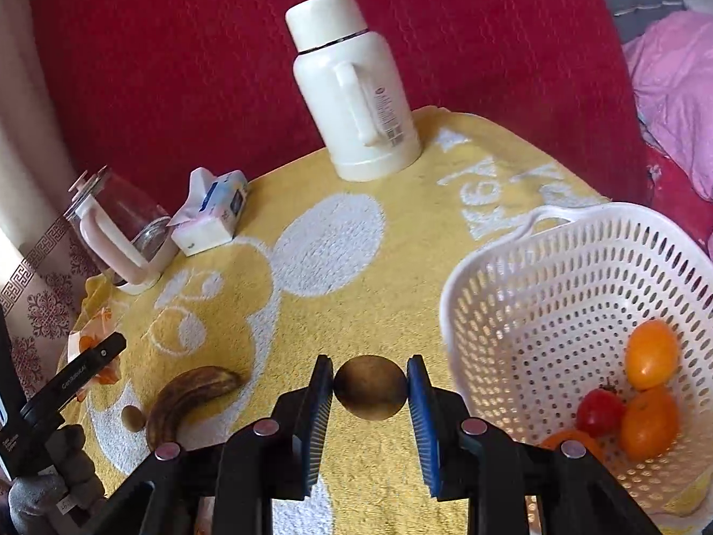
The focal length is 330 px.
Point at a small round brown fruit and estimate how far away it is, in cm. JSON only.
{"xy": [371, 390], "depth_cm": 11.0}
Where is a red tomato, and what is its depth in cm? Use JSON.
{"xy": [601, 409], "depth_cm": 13.4}
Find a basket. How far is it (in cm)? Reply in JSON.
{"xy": [538, 315], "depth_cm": 19.9}
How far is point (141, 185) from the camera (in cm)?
78.4
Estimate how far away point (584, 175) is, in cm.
78.3
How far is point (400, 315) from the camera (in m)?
0.26
